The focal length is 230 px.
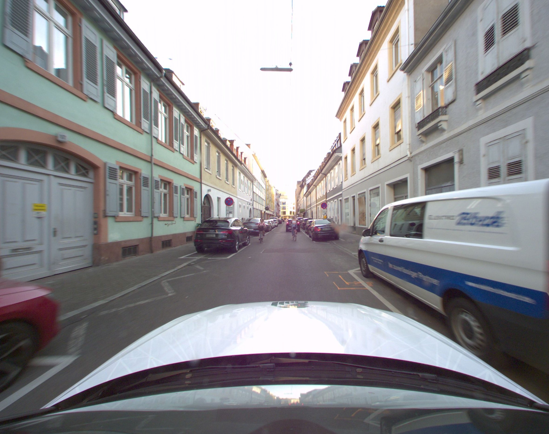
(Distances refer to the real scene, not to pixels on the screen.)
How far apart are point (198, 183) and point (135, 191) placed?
6.15 metres

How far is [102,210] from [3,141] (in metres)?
2.89

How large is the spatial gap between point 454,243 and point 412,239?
0.86 meters

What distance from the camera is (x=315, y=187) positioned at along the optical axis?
44992 mm

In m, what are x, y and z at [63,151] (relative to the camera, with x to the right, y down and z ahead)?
(-5.80, -1.78, 6.53)

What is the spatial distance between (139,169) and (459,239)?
34.6 feet

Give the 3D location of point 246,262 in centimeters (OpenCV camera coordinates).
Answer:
(-96, 158, 794)

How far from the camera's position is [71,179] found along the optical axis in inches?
271

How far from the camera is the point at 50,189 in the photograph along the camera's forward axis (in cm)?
628

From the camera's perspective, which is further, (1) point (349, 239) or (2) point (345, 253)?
(1) point (349, 239)

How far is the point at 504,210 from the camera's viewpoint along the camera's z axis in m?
1.90

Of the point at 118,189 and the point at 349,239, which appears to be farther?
the point at 349,239

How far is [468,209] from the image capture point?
232 centimetres

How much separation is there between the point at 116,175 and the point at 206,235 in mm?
3825

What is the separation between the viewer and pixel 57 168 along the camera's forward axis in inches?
255

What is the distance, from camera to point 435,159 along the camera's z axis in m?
8.09

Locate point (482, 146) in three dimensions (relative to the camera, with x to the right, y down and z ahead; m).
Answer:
(5.91, -1.97, 6.08)

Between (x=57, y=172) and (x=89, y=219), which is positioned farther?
(x=89, y=219)

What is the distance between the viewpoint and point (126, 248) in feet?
28.4

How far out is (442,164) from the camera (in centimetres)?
801

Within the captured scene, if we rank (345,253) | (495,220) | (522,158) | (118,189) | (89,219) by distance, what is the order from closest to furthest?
1. (495,220)
2. (522,158)
3. (89,219)
4. (118,189)
5. (345,253)

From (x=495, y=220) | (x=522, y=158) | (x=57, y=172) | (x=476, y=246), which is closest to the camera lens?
(x=495, y=220)

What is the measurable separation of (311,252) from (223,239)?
3922 millimetres
